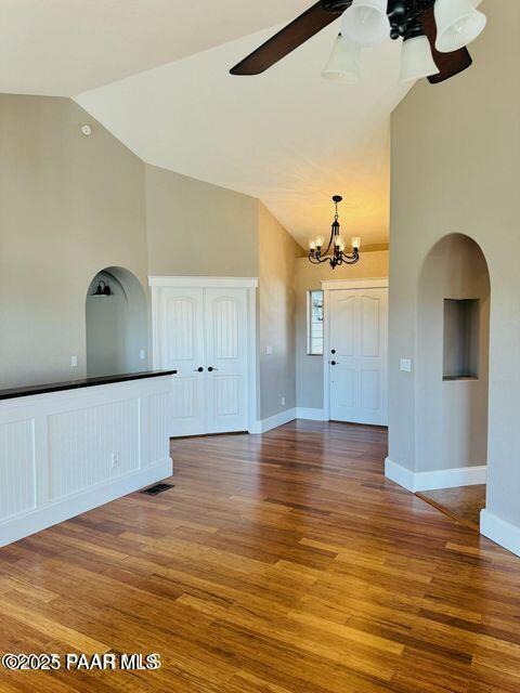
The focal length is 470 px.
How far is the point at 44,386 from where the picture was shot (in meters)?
3.80

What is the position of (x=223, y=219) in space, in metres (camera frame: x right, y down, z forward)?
(-0.49, -1.73, 6.45)

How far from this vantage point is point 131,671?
6.97ft

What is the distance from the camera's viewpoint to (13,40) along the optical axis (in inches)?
130

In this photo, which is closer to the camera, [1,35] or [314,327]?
[1,35]

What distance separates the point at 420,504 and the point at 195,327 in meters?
3.69

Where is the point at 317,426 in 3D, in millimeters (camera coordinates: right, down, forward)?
(892, 1225, 7285)

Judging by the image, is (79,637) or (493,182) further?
(493,182)

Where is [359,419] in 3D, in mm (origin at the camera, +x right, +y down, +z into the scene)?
(1553, 1146, 7422)

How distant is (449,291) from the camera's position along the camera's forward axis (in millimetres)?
4379

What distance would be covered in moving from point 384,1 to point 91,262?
426 centimetres

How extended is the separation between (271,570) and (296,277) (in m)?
5.52

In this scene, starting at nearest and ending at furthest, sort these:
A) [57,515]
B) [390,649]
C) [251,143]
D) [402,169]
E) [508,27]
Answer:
[390,649] < [508,27] < [57,515] < [402,169] < [251,143]

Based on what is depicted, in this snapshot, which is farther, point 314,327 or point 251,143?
point 314,327

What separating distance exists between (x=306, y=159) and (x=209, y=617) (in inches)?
187

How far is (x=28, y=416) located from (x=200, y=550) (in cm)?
158

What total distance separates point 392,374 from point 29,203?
3.92 meters

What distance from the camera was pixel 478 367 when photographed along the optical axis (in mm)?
4547

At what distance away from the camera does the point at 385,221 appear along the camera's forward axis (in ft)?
21.7

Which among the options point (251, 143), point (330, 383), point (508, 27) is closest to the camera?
point (508, 27)

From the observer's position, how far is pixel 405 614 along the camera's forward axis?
2516mm

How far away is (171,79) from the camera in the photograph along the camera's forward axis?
4.37 m

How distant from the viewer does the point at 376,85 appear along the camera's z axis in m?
4.25
